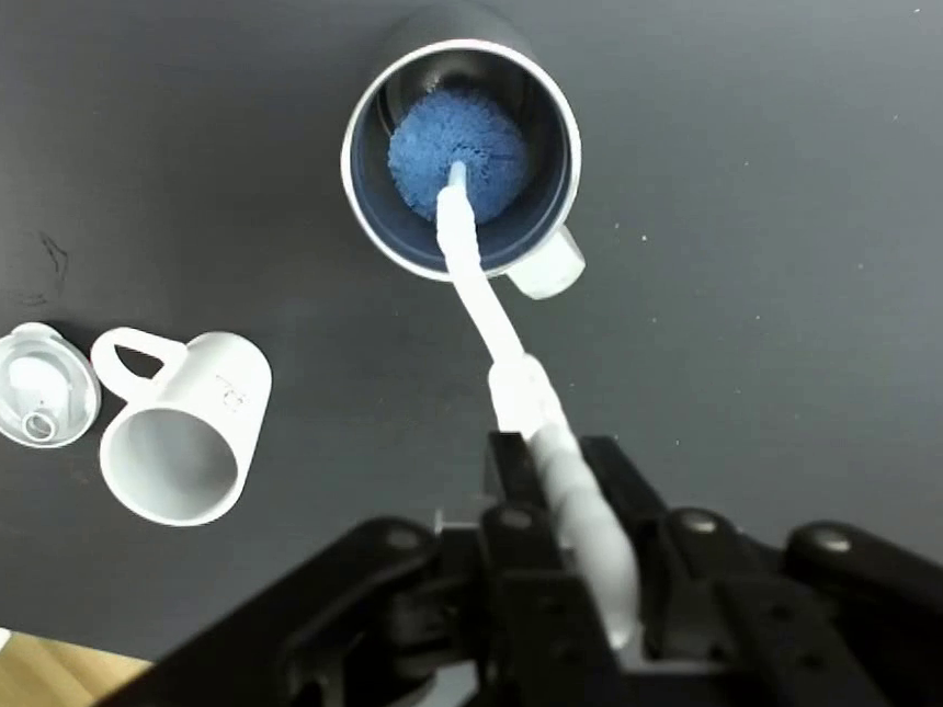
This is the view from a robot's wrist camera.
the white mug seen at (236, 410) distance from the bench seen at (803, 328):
38 centimeters
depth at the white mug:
48 centimeters
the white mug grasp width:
9 centimeters
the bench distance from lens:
55 centimeters
